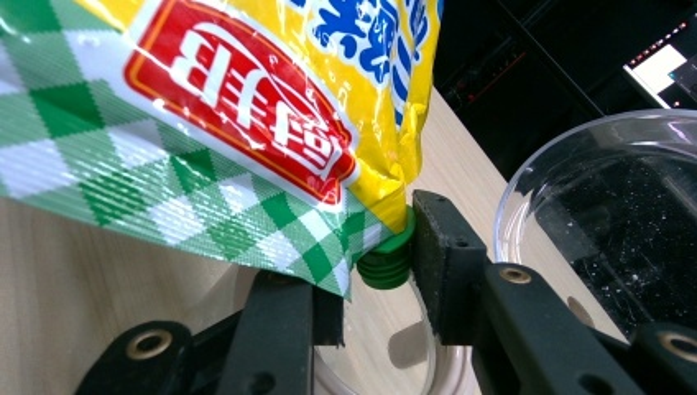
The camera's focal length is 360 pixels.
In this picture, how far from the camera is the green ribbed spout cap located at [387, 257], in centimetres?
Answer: Close to 9.1 centimetres.
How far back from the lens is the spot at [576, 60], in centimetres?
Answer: Close to 156.4 centimetres.
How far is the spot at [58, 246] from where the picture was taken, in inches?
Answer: I'd say 5.7 inches.
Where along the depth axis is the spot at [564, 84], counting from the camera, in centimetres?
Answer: It's 106.5 centimetres away.
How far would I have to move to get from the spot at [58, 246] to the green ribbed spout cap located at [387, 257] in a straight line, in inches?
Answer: I'd say 5.5 inches.
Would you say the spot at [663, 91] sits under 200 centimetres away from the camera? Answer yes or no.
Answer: yes
